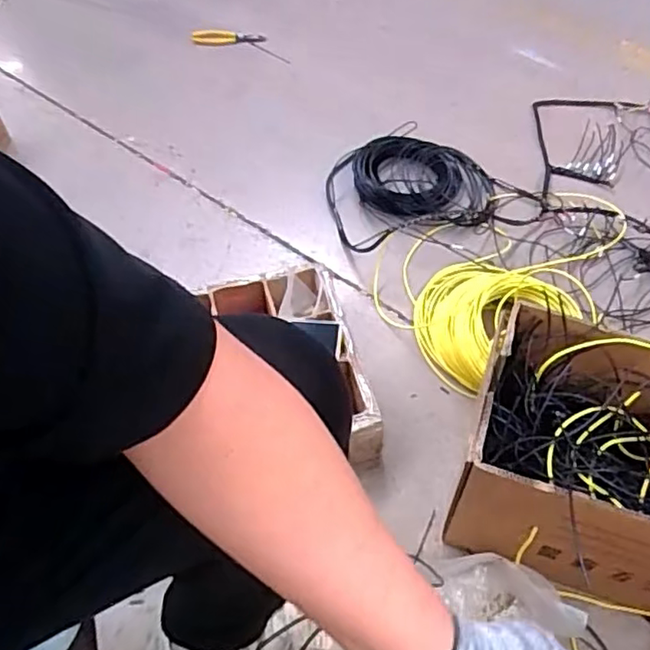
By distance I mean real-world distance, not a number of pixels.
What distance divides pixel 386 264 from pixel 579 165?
1.583 ft

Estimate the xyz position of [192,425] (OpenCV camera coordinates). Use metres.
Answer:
(-0.061, 0.046, 0.308)

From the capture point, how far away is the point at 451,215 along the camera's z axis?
1.059 metres

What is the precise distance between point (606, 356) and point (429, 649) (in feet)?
1.485

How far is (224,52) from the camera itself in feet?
4.711

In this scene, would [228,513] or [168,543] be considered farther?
[168,543]

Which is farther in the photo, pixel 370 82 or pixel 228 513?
pixel 370 82

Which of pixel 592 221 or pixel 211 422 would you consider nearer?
pixel 211 422

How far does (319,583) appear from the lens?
336 mm

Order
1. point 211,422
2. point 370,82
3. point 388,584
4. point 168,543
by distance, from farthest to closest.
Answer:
point 370,82 > point 168,543 > point 388,584 > point 211,422

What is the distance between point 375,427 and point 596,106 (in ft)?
3.143

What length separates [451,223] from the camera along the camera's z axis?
106.0 centimetres

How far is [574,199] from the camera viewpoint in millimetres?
1075

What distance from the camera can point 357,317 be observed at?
99.0 cm

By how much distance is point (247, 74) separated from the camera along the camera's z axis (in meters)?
1.451

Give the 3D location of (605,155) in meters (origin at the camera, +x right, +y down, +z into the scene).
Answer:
(0.583, -0.352, 1.173)

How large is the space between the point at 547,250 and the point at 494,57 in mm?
651

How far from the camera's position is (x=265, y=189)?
1368mm

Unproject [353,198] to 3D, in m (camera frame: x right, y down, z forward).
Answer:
(0.055, -0.239, 1.125)

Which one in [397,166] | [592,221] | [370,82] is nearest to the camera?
[592,221]

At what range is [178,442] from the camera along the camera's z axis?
0.319 metres

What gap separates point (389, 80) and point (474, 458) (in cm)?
118.7

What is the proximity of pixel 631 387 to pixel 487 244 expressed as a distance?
1.390 ft
